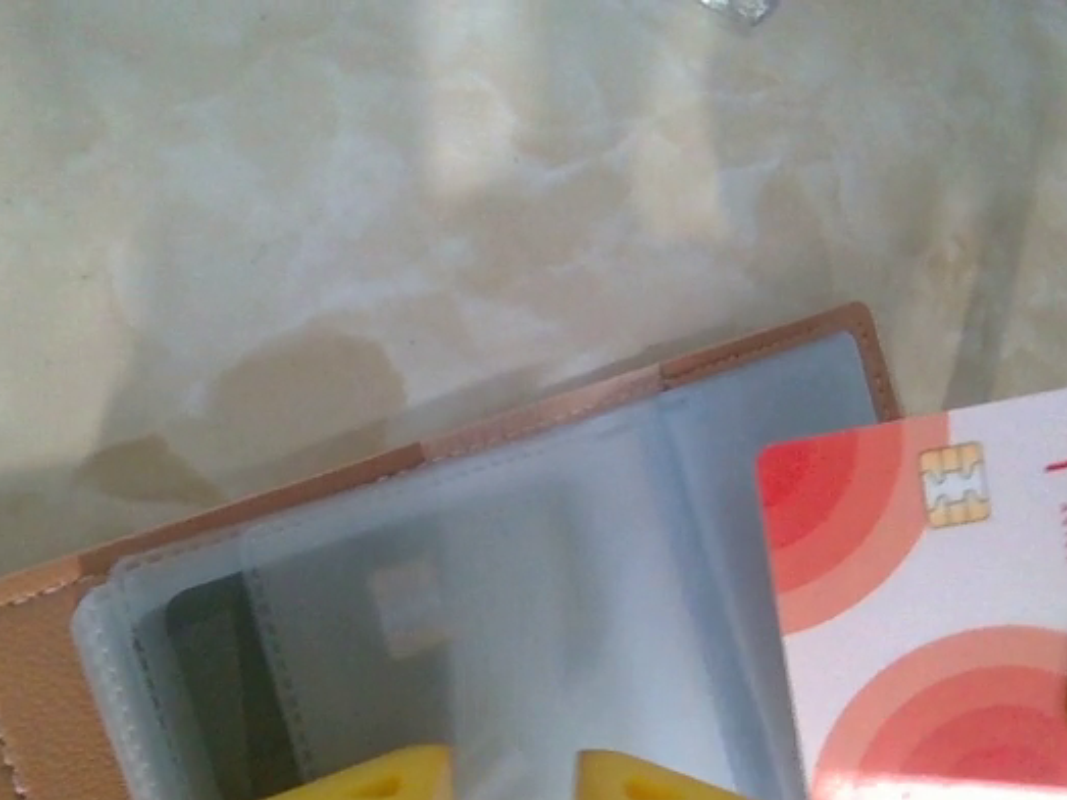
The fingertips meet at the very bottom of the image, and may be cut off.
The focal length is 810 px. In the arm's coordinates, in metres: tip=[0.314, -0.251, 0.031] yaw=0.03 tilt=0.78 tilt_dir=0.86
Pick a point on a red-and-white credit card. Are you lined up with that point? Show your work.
Red-and-white credit card: at (945, 611)
Going straight down, the gripper lands at: (453, 765)
Gap right in the picture ≈ 0.063 m
Gap up in the picture ≈ 0.020 m
Picture right, in the arm's axes = (cos(yaw), sin(yaw)) = (cos(0.03), sin(0.03)) = (1.000, 0.030)
Picture up, in the arm's axes = (-sin(yaw), cos(yaw)) = (-0.030, 1.000)
Move = gap right × picture right + gap up × picture up = 0.063 × (1.000, 0.030) + 0.020 × (-0.030, 1.000) = (0.062, 0.022) m
Goal = tip + move = (0.314, -0.251) + (0.062, 0.022) = (0.376, -0.229) m
Length of the move = √(0.062² + 0.022²) = 0.066 m
Lined up (within 0.02 m)? 0.066 ≥ 0.02, so no
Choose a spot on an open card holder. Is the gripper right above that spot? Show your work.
Open card holder: at (17, 674)
Going straight down, the gripper lands at: (453, 765)
Gap right in the picture ≈ -0.050 m
Gap up in the picture ≈ 0.014 m
Picture right, in the arm's axes = (cos(yaw), sin(yaw)) = (cos(0.03), sin(0.03)) = (1.000, 0.030)
Picture up, in the arm's axes = (-sin(yaw), cos(yaw)) = (-0.030, 1.000)
Move = gap right × picture right + gap up × picture up = -0.050 × (1.000, 0.030) + 0.014 × (-0.030, 1.000) = (-0.050, 0.013) m
Goal = tip + move = (0.314, -0.251) + (-0.050, 0.013) = (0.264, -0.238) m
Length of the move = √((-0.050)² + 0.013²) = 0.052 m
Lined up (within 0.02 m)? 0.052 ≥ 0.02, so no
